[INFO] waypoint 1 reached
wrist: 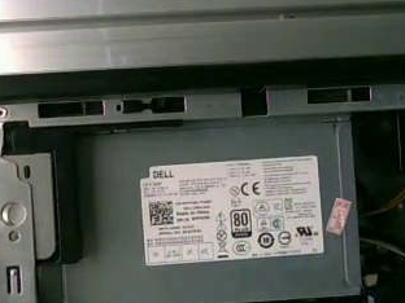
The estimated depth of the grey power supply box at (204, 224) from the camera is 22.2 centimetres.
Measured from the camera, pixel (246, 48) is 38.8 centimetres away.
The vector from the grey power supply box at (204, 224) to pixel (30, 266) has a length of 7.4 centimetres.
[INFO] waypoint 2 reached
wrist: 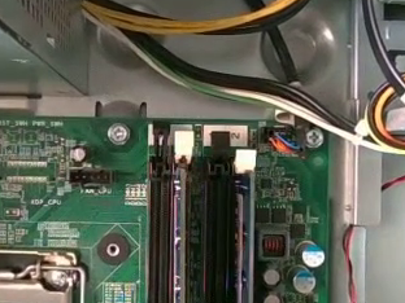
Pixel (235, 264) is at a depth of 17.7 centimetres.
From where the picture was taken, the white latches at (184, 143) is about 17.4 centimetres away.
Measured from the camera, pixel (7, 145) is 18.7 centimetres away.
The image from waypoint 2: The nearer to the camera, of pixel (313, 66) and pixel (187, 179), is pixel (187, 179).
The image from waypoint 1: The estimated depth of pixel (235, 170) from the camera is 22.5 centimetres.
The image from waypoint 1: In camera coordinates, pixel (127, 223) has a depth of 21.8 centimetres.
